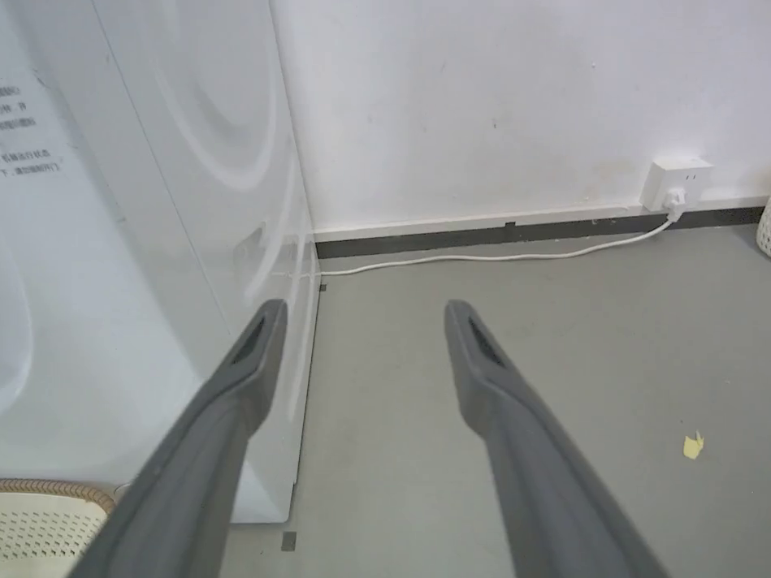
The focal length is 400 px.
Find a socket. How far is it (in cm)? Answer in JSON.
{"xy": [677, 173], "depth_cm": 71.7}
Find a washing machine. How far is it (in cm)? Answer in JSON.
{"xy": [74, 217], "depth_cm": 19.2}
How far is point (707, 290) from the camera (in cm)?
67.6
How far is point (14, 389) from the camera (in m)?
0.296
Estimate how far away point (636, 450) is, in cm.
49.2
